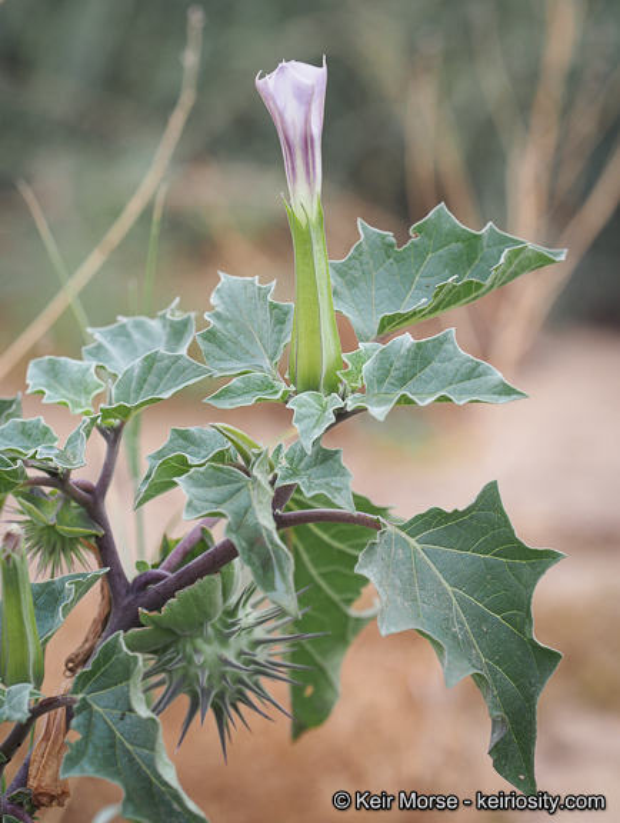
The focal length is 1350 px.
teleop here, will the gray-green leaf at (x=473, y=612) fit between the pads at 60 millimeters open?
yes

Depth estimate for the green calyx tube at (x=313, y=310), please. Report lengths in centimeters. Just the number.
28.1

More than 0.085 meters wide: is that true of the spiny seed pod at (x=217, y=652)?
no

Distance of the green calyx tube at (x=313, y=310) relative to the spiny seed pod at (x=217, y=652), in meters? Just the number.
0.077

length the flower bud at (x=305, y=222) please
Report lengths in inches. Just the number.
2.7

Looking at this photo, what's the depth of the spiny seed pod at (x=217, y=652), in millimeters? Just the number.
292

